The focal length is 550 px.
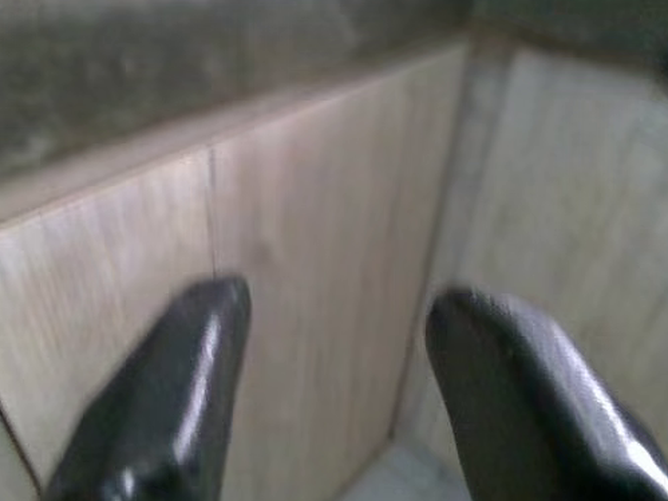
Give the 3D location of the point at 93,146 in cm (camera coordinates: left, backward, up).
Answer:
(12.0, -26.4, 5.2)

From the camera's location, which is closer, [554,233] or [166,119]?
[166,119]

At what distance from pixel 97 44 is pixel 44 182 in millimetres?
69

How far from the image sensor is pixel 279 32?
0.33 meters

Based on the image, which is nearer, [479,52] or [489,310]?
[489,310]

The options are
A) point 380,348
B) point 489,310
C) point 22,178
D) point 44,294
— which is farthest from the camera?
point 380,348

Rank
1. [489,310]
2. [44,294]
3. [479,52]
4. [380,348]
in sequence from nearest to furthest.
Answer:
[489,310]
[44,294]
[479,52]
[380,348]

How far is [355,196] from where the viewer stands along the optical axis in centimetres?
49.3

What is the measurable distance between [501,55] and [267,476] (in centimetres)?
50.9

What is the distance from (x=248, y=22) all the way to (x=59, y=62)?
11.5 centimetres

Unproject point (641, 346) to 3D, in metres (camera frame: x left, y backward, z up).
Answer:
(-0.328, -0.602, -0.102)

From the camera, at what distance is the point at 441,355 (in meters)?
0.10

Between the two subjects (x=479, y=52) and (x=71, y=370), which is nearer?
(x=71, y=370)

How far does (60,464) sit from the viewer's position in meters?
0.06

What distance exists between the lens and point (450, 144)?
0.61 metres

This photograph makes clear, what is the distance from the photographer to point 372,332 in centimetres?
67.9

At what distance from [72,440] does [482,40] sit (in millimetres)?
557

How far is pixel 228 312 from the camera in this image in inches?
3.35

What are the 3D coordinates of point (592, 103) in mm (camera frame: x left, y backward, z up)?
(-238, -517, 136)

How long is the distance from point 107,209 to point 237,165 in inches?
3.73

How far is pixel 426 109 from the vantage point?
1.750 ft

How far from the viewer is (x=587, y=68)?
1.646 feet

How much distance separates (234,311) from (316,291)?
1.387ft
